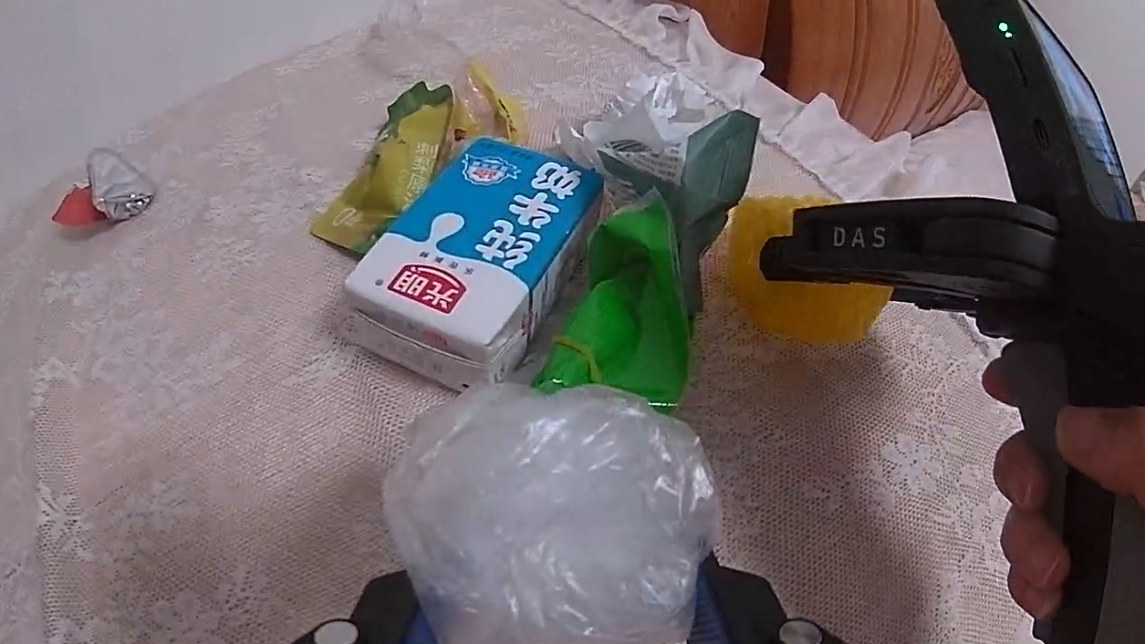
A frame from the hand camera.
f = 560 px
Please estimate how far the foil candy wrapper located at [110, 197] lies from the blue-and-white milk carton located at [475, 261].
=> 240 millimetres
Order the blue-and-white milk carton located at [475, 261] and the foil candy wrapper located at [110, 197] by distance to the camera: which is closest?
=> the blue-and-white milk carton
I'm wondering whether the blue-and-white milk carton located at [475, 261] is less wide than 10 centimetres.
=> yes
